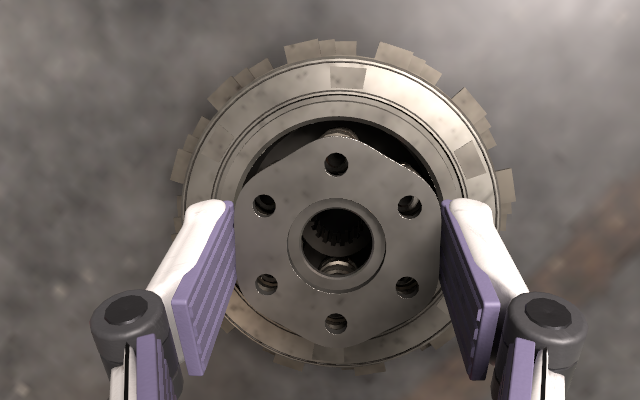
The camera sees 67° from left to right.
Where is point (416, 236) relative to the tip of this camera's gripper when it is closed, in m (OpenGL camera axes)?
(0.022, 0.006, 0.001)

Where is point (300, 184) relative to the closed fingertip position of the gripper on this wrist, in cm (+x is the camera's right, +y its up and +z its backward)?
(-1.0, 2.0, 0.2)

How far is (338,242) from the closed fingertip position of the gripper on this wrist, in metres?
0.034

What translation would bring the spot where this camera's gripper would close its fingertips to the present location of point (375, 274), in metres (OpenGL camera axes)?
(0.011, -0.006, -0.003)

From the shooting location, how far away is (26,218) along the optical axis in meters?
0.197

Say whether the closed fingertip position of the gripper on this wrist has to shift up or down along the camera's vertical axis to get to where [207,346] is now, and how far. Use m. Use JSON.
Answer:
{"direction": "down", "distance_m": 0.020}

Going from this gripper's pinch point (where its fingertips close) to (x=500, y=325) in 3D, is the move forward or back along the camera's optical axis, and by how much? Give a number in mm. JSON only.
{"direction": "back", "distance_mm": 27}

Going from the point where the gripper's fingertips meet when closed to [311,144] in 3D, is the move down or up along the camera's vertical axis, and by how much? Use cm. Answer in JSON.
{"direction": "up", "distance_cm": 3.1}

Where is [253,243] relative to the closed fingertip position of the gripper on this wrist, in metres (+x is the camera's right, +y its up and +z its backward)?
(-0.024, 0.003, -0.003)

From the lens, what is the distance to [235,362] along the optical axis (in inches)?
8.02

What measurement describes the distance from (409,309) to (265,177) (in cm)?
5.6

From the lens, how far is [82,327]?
205 mm

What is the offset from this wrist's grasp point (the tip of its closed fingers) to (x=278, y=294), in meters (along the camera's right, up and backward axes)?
(-0.017, -0.012, -0.005)

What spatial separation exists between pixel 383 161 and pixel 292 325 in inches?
2.17

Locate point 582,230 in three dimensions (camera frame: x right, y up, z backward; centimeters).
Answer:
(10.0, -1.2, -18.3)

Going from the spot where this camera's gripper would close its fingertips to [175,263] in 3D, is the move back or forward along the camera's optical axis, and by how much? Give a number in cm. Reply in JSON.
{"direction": "back", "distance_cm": 2.1}

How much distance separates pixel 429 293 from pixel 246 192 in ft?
0.195

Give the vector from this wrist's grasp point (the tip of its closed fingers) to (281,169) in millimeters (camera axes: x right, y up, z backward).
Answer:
(-15, 24, 2)

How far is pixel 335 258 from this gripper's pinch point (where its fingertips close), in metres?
0.043

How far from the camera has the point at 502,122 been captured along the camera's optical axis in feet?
0.582
